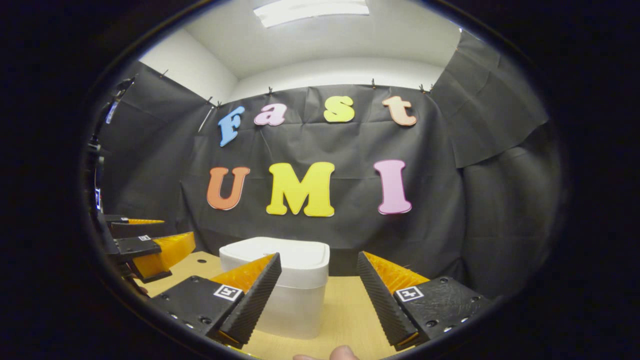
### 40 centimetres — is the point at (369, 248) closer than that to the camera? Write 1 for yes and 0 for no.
0

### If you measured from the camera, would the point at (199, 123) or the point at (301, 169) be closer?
The point at (301, 169) is nearer the lens.

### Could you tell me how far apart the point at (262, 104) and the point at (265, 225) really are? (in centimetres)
That's roughly 99.2 centimetres.

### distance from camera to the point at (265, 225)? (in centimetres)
The point at (265, 225) sits about 78.3 centimetres away.

